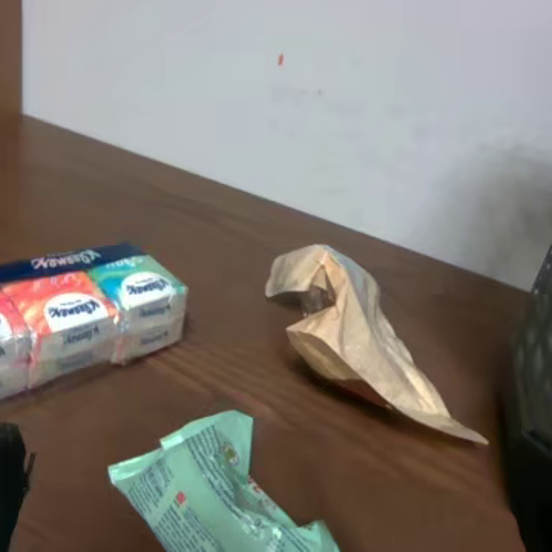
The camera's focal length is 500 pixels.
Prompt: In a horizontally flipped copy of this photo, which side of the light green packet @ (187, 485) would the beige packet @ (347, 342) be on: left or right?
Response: left

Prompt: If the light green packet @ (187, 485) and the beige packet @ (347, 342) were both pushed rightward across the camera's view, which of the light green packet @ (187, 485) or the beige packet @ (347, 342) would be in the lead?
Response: the beige packet

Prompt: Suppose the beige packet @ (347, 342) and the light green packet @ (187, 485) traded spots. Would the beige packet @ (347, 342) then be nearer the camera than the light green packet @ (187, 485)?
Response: yes

